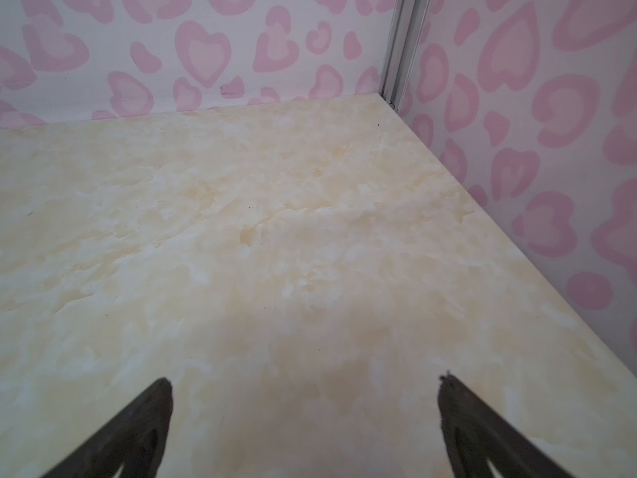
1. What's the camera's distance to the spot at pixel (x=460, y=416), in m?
Looks like 0.084 m.
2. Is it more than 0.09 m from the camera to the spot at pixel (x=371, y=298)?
Yes
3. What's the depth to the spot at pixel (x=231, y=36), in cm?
Maybe 36.1 cm.
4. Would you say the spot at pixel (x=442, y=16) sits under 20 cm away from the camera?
No
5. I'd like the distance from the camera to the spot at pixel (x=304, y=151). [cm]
Looks like 33.1 cm.
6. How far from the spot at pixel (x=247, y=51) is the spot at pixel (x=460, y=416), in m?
Around 0.447 m, point to point.
